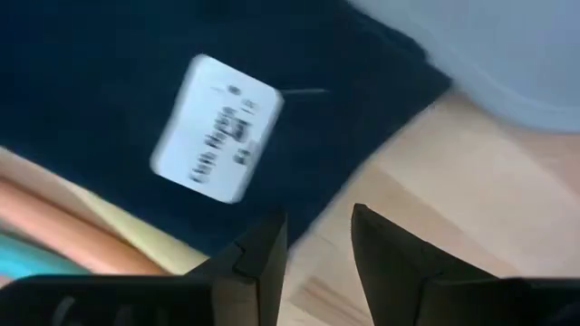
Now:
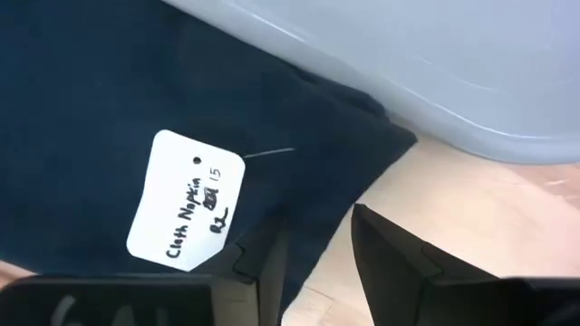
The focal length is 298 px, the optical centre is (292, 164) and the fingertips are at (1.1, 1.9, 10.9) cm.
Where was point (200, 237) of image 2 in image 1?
[224, 166]
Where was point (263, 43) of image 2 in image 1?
out of view
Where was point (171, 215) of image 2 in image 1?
[197, 141]
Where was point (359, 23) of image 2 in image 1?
out of view
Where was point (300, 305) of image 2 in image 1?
[303, 247]
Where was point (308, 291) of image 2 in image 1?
[313, 233]
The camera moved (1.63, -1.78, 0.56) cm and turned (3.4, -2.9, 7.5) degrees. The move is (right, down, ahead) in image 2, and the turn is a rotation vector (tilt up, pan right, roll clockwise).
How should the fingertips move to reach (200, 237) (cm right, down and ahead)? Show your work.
Match in image 1: (224, 166)
Lens distortion: small
With the camera's turn undone = (224, 166) rotated by (-3.4, 2.9, -7.5) degrees = (241, 191)
Parallax in y = 191 - 237 = -46 px
Pixels from centre = 191 - 164 = 27 px
Depth = (focal length * move down - pixels from centre * move ahead) / parallax = (298 * (-1.78) - 27 * 0.56) / (-46) = (-530.44 - 15.12) / (-46) = -545.56 / (-46) = 11.9 cm
Right of the camera = (x - centre x) * depth / focal length = (200 - 292) * 11.9 / 298 = -3.7 cm
Down from the camera = (y - centre y) * depth / focal length = (237 - 164) * 11.9 / 298 = 2.9 cm
Offset = (right, down, depth) - fingertips = (-3.7, 2.9, 11.9) - (1.1, 1.9, 10.9) = (-4.8, 1.0, 1.0) cm
Between the fingers? maybe
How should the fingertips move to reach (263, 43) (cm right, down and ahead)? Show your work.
Match in image 1: out of view, so can't triangulate
Depth: about 10.1 cm
Right of the camera = (x - centre x) * depth / focal length = (263 - 292) * 10.1 / 298 = -1.0 cm
Down from the camera = (y - centre y) * depth / focal length = (43 - 164) * 10.1 / 298 = -4.1 cm
Offset = (right, down, depth) - fingertips = (-1.0, -4.1, 10.1) - (1.1, 1.9, 10.9) = (-2.1, -6.0, -0.8) cm
Between the fingers? no
